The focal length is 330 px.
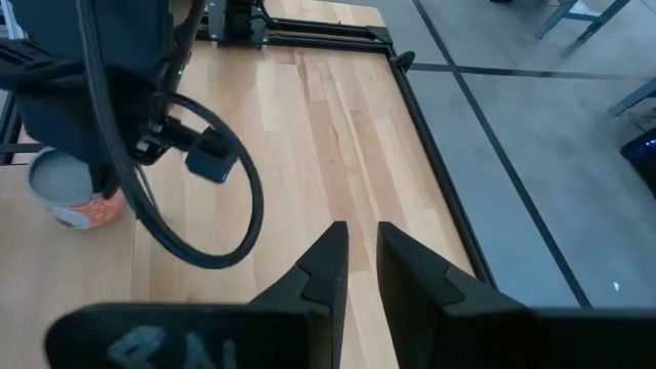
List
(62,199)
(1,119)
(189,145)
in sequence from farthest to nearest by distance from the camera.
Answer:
(1,119)
(62,199)
(189,145)

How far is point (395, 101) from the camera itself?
76.4 centimetres

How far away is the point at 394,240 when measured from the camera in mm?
91

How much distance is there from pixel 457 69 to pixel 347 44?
6.229ft

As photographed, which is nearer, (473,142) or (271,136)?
(271,136)

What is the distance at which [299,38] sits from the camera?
2.528 ft

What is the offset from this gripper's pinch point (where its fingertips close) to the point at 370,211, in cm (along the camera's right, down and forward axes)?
(6.9, 3.4, 49.3)

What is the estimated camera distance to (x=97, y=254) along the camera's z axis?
323 millimetres

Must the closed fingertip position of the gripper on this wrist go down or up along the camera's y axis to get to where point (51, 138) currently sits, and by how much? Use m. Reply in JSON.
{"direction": "up", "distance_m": 0.046}

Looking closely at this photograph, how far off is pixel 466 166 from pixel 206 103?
1.662 meters

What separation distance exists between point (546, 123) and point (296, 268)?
281.3 centimetres

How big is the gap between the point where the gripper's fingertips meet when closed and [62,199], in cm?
29.6

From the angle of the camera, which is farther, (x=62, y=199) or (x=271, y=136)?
(x=271, y=136)

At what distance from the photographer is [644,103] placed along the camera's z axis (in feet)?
9.259

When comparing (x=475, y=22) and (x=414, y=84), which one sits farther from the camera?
(x=475, y=22)

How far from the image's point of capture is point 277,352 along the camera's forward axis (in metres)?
0.034

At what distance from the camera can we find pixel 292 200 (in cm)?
57.4

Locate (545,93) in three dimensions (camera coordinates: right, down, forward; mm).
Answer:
(1711, -695, 2557)

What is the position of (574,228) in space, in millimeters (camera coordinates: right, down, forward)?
(1445, 264, 1907)

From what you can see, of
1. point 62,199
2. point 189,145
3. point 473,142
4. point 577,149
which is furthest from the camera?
point 577,149

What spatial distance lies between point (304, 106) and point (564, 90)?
285.0 centimetres

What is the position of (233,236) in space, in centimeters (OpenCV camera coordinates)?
(-14.6, 8.3, 51.6)

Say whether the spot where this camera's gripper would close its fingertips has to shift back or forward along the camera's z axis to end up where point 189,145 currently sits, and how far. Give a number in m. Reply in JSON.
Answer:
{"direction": "forward", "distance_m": 0.147}

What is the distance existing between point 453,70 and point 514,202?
42.05 inches

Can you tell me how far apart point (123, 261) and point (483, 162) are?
2.016 m

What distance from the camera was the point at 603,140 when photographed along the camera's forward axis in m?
2.430

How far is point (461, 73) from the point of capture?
7.835ft
